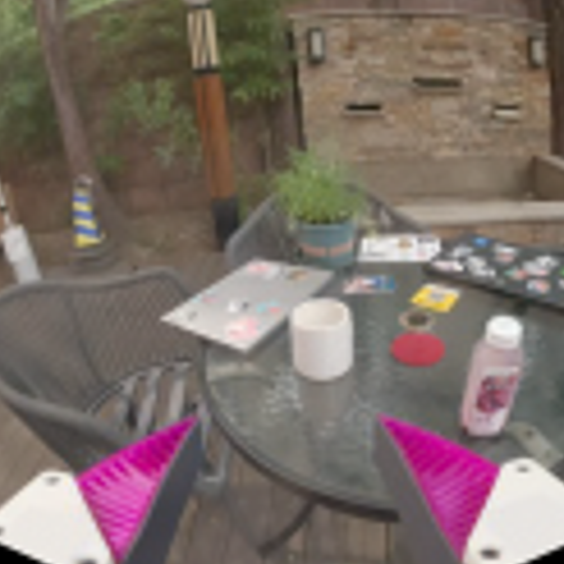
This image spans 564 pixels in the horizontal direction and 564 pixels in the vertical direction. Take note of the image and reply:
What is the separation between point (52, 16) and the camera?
2.380 metres

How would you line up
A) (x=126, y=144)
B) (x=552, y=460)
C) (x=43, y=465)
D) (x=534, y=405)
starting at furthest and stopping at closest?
1. (x=126, y=144)
2. (x=43, y=465)
3. (x=534, y=405)
4. (x=552, y=460)

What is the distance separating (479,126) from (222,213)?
249.0cm

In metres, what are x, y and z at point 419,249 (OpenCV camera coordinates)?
(0.349, -0.079, 0.974)

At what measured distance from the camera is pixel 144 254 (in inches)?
124.62

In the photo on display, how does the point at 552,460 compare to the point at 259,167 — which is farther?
the point at 259,167

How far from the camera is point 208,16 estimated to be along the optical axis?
7.484 ft

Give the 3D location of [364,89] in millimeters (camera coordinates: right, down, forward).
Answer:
(724, -1685, 3182)

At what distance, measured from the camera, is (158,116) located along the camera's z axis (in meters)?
2.573

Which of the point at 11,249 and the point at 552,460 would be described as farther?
the point at 11,249

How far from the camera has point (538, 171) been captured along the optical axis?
3.198 metres

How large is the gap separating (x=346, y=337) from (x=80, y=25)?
380.7 cm

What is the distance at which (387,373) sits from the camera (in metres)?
0.596

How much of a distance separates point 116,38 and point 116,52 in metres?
0.189

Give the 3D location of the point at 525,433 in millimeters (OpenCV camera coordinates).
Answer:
(318, 204, 428)

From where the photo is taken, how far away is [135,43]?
2.860 metres

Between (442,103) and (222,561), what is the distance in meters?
3.688

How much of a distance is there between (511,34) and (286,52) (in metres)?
2.203

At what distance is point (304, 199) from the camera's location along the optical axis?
87.5 cm

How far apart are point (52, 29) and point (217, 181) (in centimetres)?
205.9

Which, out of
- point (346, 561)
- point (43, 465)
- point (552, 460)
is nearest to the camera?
point (552, 460)

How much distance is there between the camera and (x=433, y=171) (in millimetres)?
3457

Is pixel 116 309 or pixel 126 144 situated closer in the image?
pixel 116 309
